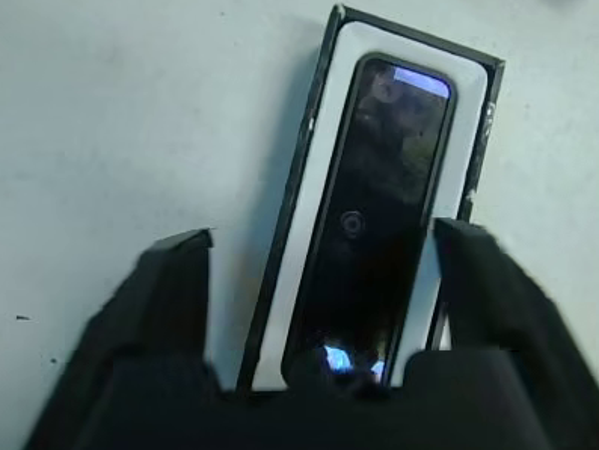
> How far are the surface at column 418, row 186 and the surface at column 258, row 201 from each other?
From the surface at column 418, row 186 to the surface at column 258, row 201 it is 4.6 centimeters.
> Need depth of the surface at column 521, row 18 from the camera.
The camera is separated from the surface at column 521, row 18 by 14.2 centimeters.
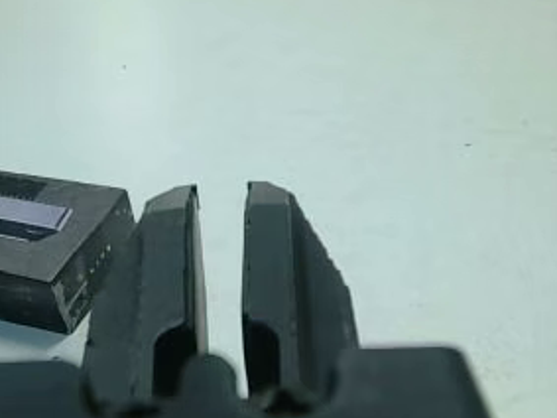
> How far are the surface at column 24, row 300 and the surface at column 191, row 148 from each other?
From the surface at column 24, row 300 to the surface at column 191, row 148 it is 13.3 centimeters.
> Need depth of the surface at column 552, row 286 from the camera.
The camera is separated from the surface at column 552, row 286 by 21.2 centimeters.
